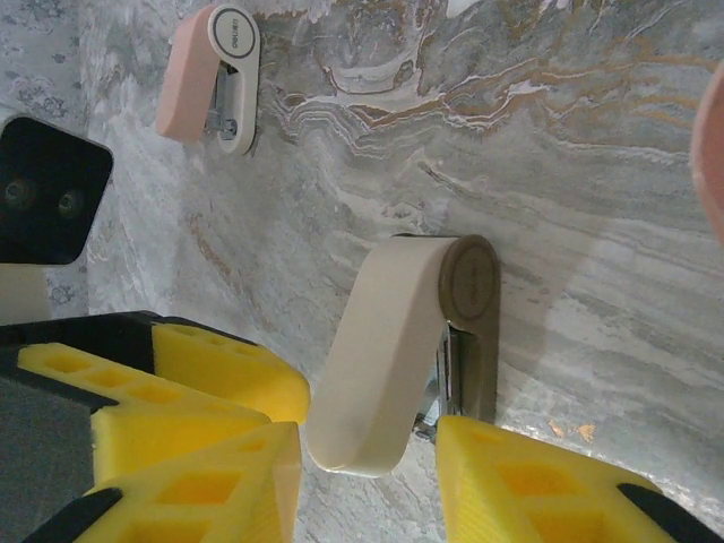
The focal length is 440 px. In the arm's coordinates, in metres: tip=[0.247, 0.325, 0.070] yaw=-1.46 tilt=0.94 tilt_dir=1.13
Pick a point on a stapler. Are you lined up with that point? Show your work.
Stapler: pixel (212, 72)
Spot straight below the gripper: (400, 428)
Error right in the picture ~ -0.128 m
Error up in the picture ~ 0.128 m
Picture right, in the arm's axes = (cos(yaw), sin(yaw)) = (cos(-1.46), sin(-1.46)) = (0.111, -0.994)
Picture up, in the arm's axes = (-sin(yaw), cos(yaw)) = (0.994, 0.111)
Move = error right * picture right + error up * picture up = -0.128 * (0.111, -0.994) + 0.128 * (0.994, 0.111) = (0.113, 0.141) m
New position = tip + move = (0.247, 0.325) + (0.113, 0.141) = (0.360, 0.466) m
Distance to move = sqrt(0.113**2 + 0.141**2) = 0.181 m
Lined up (within 0.02 m)? 0.181 >= 0.02, so no
